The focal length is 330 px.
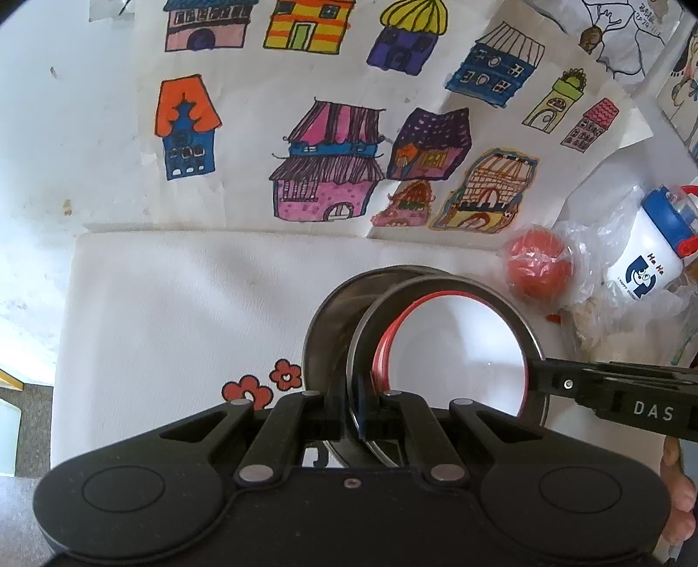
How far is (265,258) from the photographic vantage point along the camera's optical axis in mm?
243

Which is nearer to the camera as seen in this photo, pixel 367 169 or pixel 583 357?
pixel 367 169

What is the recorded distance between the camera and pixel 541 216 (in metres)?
0.285

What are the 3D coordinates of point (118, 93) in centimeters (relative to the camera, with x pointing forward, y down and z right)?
(12.4, -12.1, -13.8)

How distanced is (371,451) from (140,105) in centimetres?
23.0

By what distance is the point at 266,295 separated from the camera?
0.229m

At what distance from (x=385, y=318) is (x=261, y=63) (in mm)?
154

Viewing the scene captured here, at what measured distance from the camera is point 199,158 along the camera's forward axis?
0.609 feet

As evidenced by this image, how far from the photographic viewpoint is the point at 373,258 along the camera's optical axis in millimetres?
272

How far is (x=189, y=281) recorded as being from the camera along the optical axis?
21.6 cm

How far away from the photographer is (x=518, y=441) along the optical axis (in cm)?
7.2

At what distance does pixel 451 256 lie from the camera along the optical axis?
29.7 centimetres

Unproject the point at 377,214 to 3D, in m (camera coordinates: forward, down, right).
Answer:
(0.259, -0.070, 0.020)

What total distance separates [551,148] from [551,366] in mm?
180

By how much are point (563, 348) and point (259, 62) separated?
356 mm

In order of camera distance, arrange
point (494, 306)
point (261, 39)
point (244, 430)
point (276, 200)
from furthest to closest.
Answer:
point (276, 200) > point (494, 306) > point (261, 39) > point (244, 430)

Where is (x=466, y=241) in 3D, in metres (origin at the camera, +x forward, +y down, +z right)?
(0.301, -0.056, 0.111)

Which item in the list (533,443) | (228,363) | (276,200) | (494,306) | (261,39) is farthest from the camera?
(276,200)

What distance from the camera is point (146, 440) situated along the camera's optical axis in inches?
2.45

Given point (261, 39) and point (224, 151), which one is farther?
point (224, 151)

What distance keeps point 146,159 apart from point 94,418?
0.176 metres

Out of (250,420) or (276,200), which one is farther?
(276,200)

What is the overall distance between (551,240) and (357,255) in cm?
17.7
